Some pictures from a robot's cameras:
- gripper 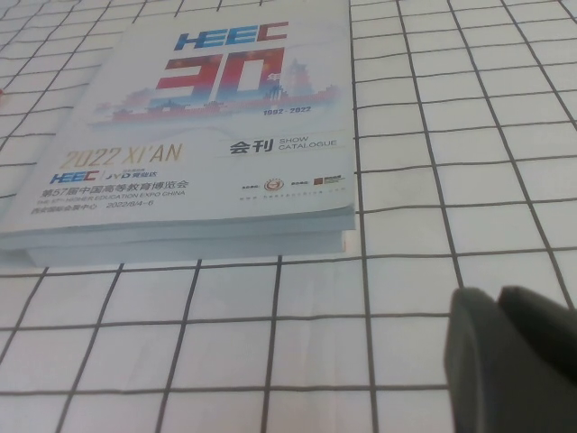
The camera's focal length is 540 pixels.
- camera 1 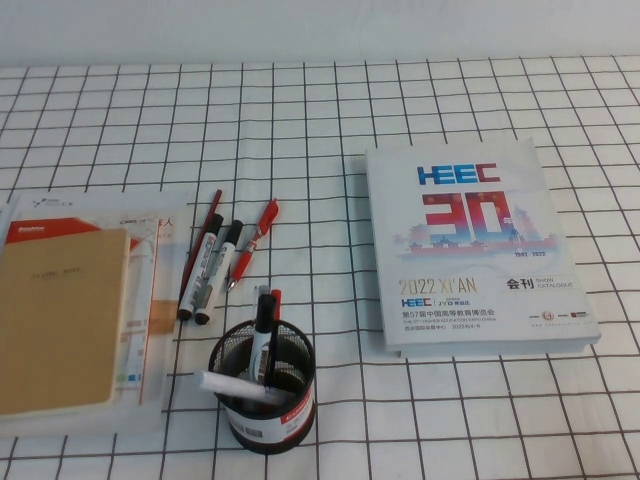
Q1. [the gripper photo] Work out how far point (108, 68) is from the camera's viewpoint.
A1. 0.519 m.

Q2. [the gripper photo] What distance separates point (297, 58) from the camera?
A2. 0.468 m.

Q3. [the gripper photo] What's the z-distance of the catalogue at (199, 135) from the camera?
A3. 0.404 m.

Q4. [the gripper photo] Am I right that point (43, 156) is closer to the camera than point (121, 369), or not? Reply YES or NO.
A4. NO.

